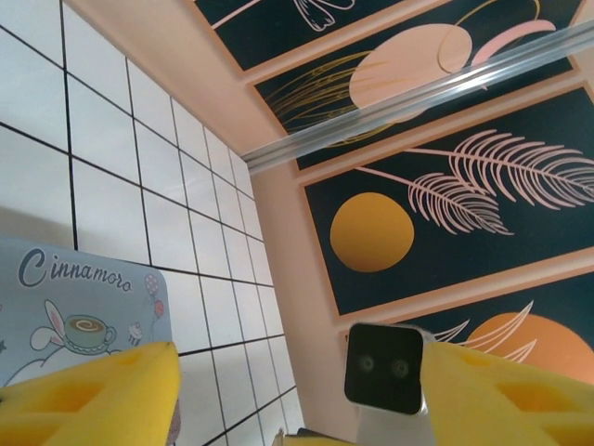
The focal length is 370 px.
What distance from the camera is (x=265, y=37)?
58.0 centimetres

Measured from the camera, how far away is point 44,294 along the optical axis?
7.77 inches

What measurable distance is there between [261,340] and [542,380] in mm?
597

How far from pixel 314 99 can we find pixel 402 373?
0.68 m

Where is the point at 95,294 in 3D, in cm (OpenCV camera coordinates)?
(-12.6, 4.3, 23.0)

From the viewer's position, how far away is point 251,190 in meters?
0.84

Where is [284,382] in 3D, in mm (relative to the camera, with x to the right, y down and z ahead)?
(-20, 289, 674)

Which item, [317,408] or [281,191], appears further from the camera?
[281,191]

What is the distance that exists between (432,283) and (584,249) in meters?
0.28

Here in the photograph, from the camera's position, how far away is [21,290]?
186 millimetres

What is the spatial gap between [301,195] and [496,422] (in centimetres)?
81.5

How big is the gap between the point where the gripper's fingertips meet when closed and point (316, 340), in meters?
0.71

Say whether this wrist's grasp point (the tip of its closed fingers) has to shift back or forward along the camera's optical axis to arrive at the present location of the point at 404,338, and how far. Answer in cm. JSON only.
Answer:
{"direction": "forward", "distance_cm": 8.4}

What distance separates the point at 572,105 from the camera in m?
0.73

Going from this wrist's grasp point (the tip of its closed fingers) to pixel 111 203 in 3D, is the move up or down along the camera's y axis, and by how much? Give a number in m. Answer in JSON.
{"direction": "up", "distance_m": 0.056}

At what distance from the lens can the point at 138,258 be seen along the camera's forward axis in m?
0.40

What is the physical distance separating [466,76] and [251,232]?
1.879ft

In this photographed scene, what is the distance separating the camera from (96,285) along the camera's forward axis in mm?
233

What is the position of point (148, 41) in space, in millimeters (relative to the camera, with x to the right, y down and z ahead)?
(-213, -265, 526)

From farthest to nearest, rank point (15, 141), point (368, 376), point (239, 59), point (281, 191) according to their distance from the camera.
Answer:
point (281, 191) → point (239, 59) → point (15, 141) → point (368, 376)

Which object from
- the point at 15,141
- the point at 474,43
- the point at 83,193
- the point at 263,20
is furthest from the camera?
the point at 474,43

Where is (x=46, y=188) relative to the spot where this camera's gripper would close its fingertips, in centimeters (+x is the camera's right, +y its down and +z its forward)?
(-21.4, -6.6, 21.8)

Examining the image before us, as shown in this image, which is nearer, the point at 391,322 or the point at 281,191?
the point at 391,322

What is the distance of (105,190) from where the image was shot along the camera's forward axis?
37.9cm

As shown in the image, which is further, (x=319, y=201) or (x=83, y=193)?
(x=319, y=201)

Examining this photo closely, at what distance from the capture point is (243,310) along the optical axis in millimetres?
605

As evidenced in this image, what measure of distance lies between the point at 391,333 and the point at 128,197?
34.0cm
